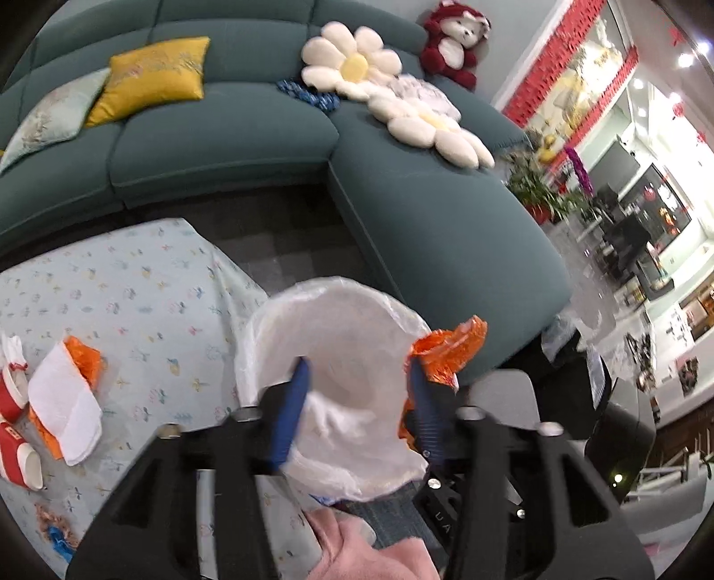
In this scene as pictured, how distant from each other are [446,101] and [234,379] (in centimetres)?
147.4

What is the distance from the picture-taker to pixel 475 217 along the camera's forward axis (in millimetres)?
672

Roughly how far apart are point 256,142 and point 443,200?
531 millimetres

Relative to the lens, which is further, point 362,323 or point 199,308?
point 362,323

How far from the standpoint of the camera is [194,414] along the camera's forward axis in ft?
0.736

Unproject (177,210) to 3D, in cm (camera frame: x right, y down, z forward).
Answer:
(-68.1, -30.1, 84.3)

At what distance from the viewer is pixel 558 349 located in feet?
2.586

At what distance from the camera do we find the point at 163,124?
0.509 metres

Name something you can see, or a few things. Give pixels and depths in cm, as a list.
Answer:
- white crumpled cloth (343,415): 41.4 cm
- white bag (338,304): 35.9 cm
- teal corner sofa (222,133): 58.7 cm
- light patterned cloth (133,285): 26.5 cm

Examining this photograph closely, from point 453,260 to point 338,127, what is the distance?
58.4 centimetres

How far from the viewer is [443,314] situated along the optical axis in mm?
537

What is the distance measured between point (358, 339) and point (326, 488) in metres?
0.249

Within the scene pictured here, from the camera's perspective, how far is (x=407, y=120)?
758 mm

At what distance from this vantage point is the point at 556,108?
129.9 cm

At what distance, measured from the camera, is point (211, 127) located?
0.571 m

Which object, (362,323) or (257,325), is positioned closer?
(257,325)

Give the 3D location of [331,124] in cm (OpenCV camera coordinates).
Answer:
(-8.6, -53.3, 76.9)

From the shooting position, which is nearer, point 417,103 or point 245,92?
point 245,92
